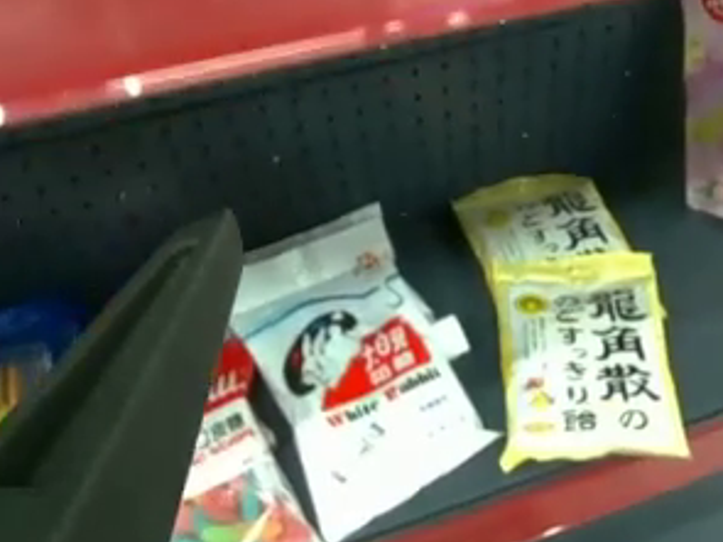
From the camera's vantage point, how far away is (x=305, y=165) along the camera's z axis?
666 mm

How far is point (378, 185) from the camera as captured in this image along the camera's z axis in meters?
0.695

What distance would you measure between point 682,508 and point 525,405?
0.459 metres

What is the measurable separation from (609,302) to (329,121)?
0.859ft

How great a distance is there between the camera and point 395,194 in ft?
2.318

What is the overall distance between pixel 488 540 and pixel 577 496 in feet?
0.222

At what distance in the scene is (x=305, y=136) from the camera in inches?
25.55

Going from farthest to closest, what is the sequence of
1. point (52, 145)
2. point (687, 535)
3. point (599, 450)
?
point (687, 535), point (52, 145), point (599, 450)

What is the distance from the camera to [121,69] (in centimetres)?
24.0

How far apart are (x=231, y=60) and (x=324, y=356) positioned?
352mm

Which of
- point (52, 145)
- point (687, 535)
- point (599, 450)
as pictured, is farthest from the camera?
point (687, 535)

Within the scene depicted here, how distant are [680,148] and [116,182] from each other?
49.8cm

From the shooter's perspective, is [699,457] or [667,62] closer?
[699,457]

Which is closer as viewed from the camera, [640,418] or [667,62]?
[640,418]

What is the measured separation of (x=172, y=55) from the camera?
24.1 centimetres

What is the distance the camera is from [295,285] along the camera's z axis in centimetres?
61.3

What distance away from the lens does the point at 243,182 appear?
2.175ft

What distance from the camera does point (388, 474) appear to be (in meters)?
0.535

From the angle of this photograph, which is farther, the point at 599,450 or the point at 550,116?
the point at 550,116

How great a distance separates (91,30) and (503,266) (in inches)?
17.88

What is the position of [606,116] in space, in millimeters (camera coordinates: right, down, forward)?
(222, -139, 701)

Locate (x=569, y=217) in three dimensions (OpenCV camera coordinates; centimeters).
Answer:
(18.0, -4.6, 67.3)

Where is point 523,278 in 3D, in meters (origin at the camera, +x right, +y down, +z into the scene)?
(0.131, 0.007, 0.633)
